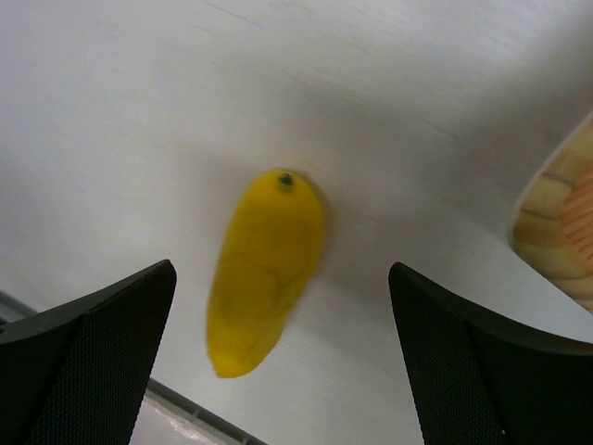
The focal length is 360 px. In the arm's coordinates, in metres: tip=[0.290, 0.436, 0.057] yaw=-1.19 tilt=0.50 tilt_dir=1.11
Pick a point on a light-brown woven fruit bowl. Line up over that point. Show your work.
Light-brown woven fruit bowl: at (552, 227)
Where the gripper would land: (296, 246)
Offset right in the picture ≈ 0.078 m
Offset up in the picture ≈ 0.047 m
Picture right, in the arm's axes = (cos(yaw), sin(yaw)) = (cos(-1.19), sin(-1.19)) = (0.372, -0.928)
Picture up, in the arm's axes = (-sin(yaw), cos(yaw)) = (0.928, 0.372)
Move = offset right × picture right + offset up × picture up = 0.078 × (0.372, -0.928) + 0.047 × (0.928, 0.372) = (0.073, -0.055) m
New position = tip + move = (0.290, 0.436) + (0.073, -0.055) = (0.363, 0.381) m
Distance to move = √(0.073² + (-0.055)²) = 0.091 m
Lined up to begin with (within 0.02 m)? 0.091 ≥ 0.02, so no
